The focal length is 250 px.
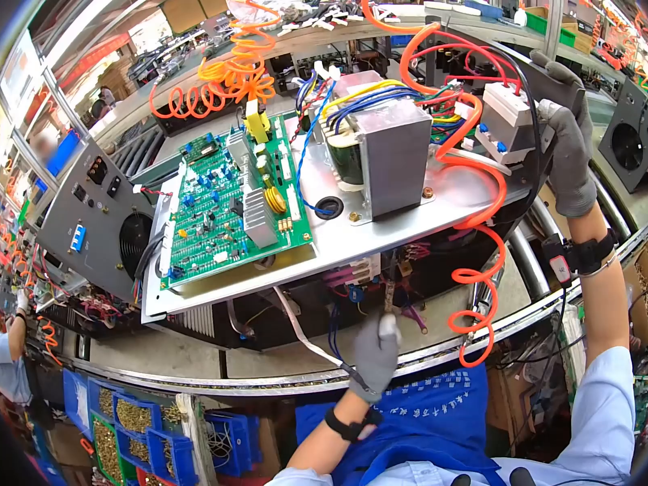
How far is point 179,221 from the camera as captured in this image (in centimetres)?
27.1

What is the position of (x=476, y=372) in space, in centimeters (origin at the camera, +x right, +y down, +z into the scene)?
(35.5, 31.1, 44.9)

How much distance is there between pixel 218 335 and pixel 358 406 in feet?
0.90

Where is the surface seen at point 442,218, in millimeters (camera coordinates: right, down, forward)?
(119, -24, 229)

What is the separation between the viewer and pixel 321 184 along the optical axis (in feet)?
1.03

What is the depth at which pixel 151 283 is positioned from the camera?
262mm

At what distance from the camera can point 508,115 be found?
0.16 metres

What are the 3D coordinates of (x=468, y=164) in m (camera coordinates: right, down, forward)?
(0.160, -0.087, 0.233)

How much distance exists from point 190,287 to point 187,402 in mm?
394

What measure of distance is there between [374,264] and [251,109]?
274 millimetres

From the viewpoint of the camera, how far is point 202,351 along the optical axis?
511 mm

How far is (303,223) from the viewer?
228mm

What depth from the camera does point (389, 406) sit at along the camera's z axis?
455 millimetres

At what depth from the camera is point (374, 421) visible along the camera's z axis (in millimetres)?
332

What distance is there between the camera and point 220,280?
0.803 ft
